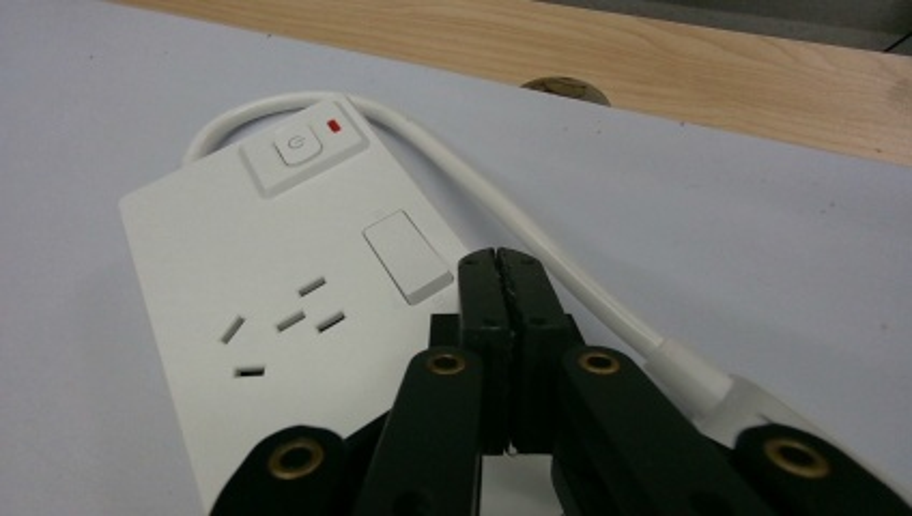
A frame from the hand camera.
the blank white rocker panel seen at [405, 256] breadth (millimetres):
13
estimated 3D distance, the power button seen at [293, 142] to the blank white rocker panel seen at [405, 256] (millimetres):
61
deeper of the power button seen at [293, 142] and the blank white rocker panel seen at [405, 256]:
power button
